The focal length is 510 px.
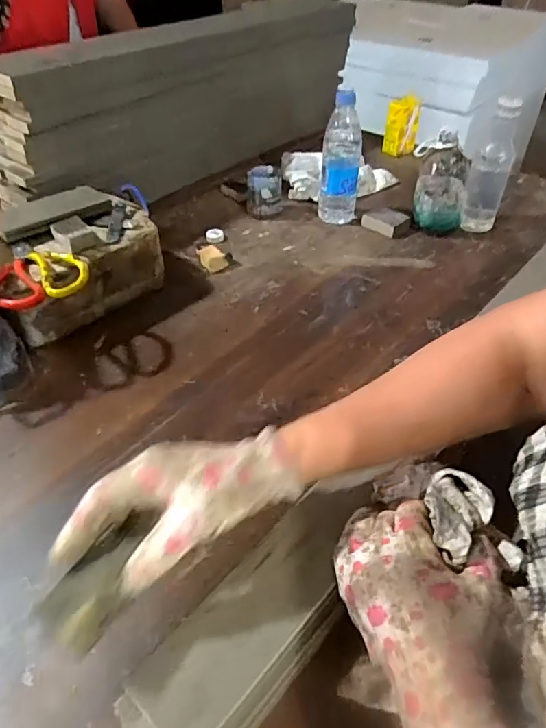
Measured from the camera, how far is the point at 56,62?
28.57 inches

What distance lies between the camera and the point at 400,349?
26.15 inches

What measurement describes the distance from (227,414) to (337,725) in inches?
12.23

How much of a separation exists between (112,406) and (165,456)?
0.28 metres

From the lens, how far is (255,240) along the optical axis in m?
0.87

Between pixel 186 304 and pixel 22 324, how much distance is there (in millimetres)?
227

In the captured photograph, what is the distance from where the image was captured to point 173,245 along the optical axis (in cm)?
86.9

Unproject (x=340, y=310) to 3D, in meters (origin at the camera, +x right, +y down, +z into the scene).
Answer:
(0.096, -0.075, 0.724)

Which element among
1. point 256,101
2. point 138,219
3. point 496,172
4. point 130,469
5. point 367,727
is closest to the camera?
point 130,469

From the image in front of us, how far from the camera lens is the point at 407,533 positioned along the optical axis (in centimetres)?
32.8

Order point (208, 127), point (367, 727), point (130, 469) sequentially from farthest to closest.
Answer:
point (208, 127)
point (367, 727)
point (130, 469)

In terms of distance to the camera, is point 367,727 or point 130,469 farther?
point 367,727

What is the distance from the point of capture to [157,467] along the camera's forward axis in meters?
0.33

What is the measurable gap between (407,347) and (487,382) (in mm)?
321

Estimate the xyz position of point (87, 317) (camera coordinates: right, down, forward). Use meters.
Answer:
(-0.245, -0.061, 0.673)

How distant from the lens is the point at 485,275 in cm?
79.5

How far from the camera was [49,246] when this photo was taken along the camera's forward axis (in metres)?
0.66

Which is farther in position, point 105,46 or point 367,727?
point 105,46

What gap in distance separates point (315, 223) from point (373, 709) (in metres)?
0.74

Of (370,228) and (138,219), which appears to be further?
(370,228)

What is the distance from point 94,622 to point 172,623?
146 millimetres

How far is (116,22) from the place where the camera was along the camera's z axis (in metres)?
1.48

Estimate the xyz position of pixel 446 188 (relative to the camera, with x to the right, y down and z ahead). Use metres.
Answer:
(0.300, -0.305, 0.883)
